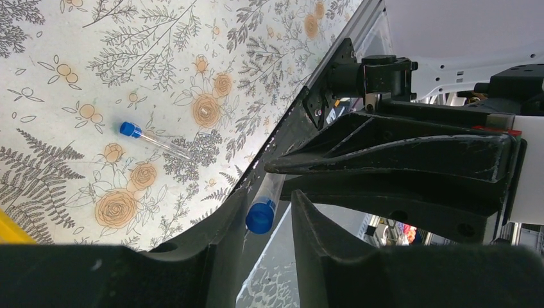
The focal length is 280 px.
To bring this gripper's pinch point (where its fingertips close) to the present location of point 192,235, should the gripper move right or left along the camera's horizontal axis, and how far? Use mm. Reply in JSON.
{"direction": "left", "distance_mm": 22}

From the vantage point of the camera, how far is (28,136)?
0.713 ft

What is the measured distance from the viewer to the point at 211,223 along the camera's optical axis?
9.2 cm

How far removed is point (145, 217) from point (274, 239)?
239 millimetres

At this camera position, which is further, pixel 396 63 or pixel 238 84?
pixel 396 63

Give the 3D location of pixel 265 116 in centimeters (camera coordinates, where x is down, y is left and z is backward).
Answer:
(-6.1, 1.2, -42.0)

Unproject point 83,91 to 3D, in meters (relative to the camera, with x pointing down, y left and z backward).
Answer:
(-0.058, 0.167, -0.240)

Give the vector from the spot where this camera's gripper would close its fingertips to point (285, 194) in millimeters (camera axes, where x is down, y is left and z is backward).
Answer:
(5, -10, -24)

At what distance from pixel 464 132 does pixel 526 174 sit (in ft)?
0.128

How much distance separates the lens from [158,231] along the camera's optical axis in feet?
1.028

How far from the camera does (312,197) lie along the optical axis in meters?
0.170

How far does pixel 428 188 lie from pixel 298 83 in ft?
1.135

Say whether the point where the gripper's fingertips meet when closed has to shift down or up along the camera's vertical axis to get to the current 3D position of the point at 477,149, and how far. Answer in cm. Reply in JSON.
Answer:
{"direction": "up", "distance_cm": 2.2}

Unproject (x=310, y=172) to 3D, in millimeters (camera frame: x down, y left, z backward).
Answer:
(9, -22, -164)

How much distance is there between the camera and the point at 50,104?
0.736ft

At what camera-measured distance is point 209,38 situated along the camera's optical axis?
0.328 meters

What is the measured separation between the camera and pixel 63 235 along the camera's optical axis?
0.244 m

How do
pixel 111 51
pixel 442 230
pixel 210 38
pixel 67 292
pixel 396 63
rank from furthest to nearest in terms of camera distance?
pixel 396 63 > pixel 210 38 > pixel 111 51 > pixel 442 230 > pixel 67 292

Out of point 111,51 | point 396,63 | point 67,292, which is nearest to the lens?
point 67,292

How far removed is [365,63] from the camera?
18.27 inches

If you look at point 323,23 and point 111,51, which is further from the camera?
point 323,23

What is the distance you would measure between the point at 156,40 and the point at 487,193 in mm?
305

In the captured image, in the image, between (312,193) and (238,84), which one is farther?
(238,84)

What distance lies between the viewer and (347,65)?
498 mm

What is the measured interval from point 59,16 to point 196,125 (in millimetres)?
157

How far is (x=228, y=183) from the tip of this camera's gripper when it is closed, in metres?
0.242

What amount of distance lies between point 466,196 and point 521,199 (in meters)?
0.026
